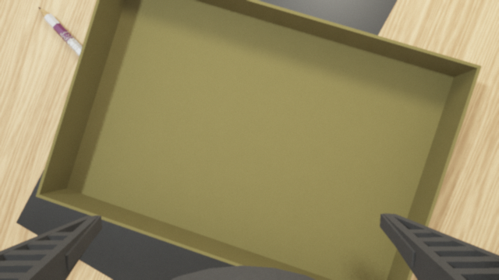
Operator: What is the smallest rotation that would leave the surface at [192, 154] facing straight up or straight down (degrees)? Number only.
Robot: 0
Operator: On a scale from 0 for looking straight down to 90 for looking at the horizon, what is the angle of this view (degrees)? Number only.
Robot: 5
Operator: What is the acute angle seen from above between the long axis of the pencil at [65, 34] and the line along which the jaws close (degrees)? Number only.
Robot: 46
